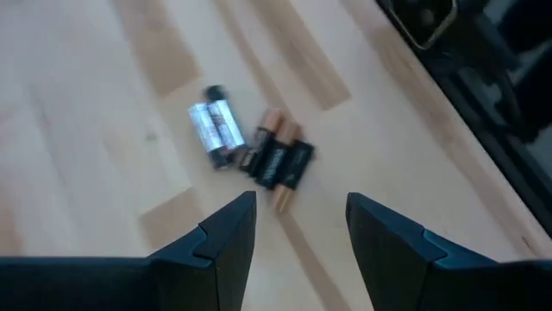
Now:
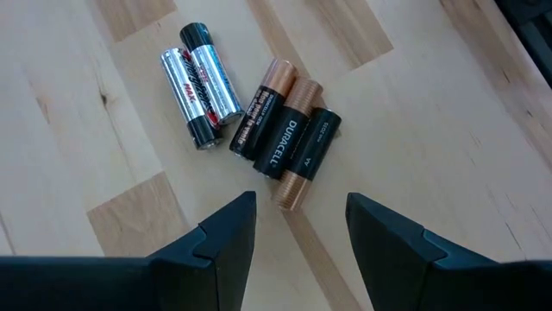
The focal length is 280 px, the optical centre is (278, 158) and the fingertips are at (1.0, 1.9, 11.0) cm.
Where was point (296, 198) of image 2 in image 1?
[284, 203]
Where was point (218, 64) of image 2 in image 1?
[229, 113]
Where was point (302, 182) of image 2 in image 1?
[287, 191]
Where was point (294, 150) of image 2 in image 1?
[282, 169]
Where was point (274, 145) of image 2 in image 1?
[268, 166]
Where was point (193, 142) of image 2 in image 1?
[212, 165]
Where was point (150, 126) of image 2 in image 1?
[182, 155]
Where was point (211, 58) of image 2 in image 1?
[225, 109]
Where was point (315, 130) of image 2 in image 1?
[296, 155]
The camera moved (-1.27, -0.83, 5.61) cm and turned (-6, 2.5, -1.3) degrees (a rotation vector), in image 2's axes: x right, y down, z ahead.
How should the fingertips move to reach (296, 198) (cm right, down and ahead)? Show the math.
In image 1: (284, 203)
Lens distortion: small
Corrected for the turn = (284, 203) rotated by (6, -2.5, 1.3) degrees = (271, 173)
Parallax in x = 271 - 296 = -25 px
Pixels from centre = 271 - 278 = -7 px
Depth = (focal length · move right - pixels from centre · move ahead) / parallax = (280 · (-1.27) - (-7) · 5.61) / (-25) = (-355.6 - (-39.27)) / (-25) = -316.33 / (-25) = 12.7 cm
Right of the camera = (x - centre x) · depth / focal length = (296 - 278) · 12.7 / 280 = 0.8 cm
Down from the camera = (y - centre y) · depth / focal length = (198 - 158) · 12.7 / 280 = 1.8 cm
Offset = (right, down, depth) - fingertips = (0.8, 1.8, 12.7) - (1.0, 1.9, 11.0) = (-0.2, -0.1, 1.7) cm
Between the fingers? no
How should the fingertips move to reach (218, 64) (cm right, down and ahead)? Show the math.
In image 1: (229, 113)
Lens distortion: small
Corrected for the turn = (229, 113) rotated by (6, -2.5, 1.3) degrees = (216, 80)
Parallax in y = 80 - 64 = 16 px
Pixels from centre = 80 - 158 = -78 px
Depth = (focal length · move down - pixels from centre · move ahead) / parallax = (280 · (-0.83) - (-78) · 5.61) / 16 = (-232.4 - (-437.58)) / 16 = 205.18 / 16 = 12.8 cm
Right of the camera = (x - centre x) · depth / focal length = (218 - 278) · 12.8 / 280 = -2.7 cm
Down from the camera = (y - centre y) · depth / focal length = (64 - 158) · 12.8 / 280 = -4.3 cm
Offset = (right, down, depth) - fingertips = (-2.7, -4.3, 12.8) - (1.0, 1.9, 11.0) = (-3.7, -6.2, 1.8) cm
Between the fingers? no
